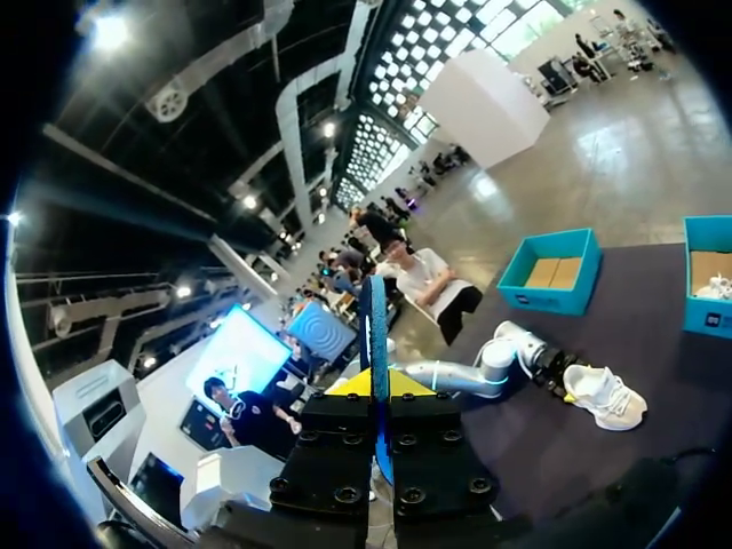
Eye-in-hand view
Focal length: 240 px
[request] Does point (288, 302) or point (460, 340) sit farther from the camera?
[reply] Point (288, 302) is further away.
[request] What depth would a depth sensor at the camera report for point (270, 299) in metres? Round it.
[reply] Around 6.1 meters.
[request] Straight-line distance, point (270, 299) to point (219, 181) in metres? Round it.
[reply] Roughly 3.4 meters in a straight line.
